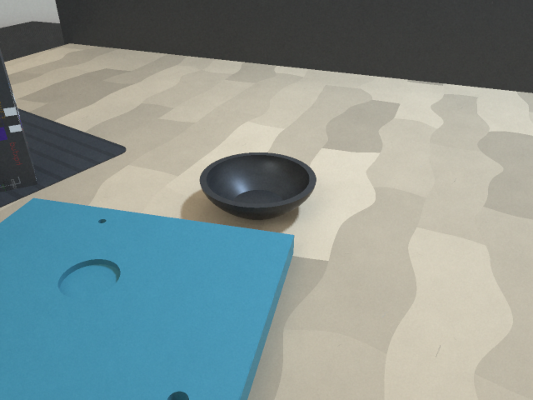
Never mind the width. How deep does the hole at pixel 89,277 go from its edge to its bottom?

~4 millimeters

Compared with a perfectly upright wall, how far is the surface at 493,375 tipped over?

~90 deg

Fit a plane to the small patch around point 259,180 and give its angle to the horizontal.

~40 deg

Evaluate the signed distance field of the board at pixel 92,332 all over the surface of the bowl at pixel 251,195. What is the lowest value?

~12 millimeters

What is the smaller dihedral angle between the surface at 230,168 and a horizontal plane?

~58 deg

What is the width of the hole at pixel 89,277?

~32 millimeters

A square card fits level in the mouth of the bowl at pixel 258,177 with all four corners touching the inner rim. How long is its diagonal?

~73 millimeters

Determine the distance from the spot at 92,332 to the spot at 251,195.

~163 millimeters

